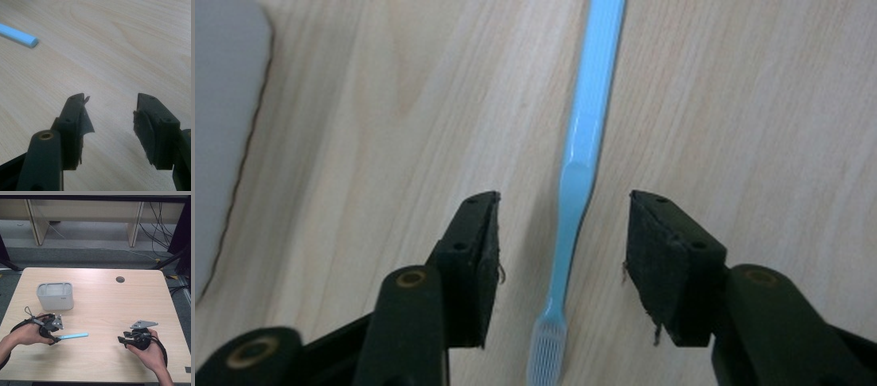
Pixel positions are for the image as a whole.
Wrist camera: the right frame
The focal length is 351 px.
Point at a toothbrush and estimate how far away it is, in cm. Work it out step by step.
Pixel: (580, 176)
Endpoints: (559, 190), (589, 195)
Span in the image = sqrt((589 - 559)^2 + (195 - 190)^2) = 30 px
Physical span: about 1.2 cm
Depth = focal length * physical span / span in the image = 351 * 1.2 / 30 = 14.0 cm
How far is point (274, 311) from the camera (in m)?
0.153
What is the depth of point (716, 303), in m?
0.071
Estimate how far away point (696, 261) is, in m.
0.068
